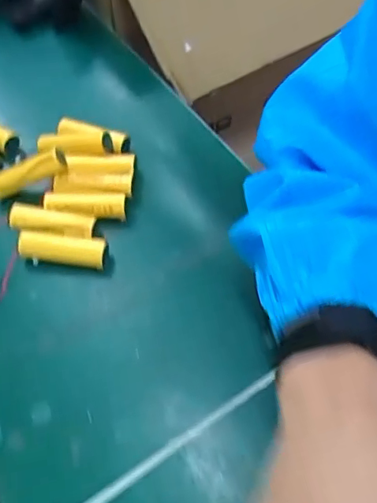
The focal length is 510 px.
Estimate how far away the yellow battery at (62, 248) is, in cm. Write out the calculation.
Opposite edges: (17, 243), (105, 255)
True size ~ 7.3 cm
Size in the image = sqrt((105 - 17)**2 + (255 - 243)**2) = 89 px
Depth = focal length * true size / size in the image = 510 * 7.3 / 89 = 41.8 cm
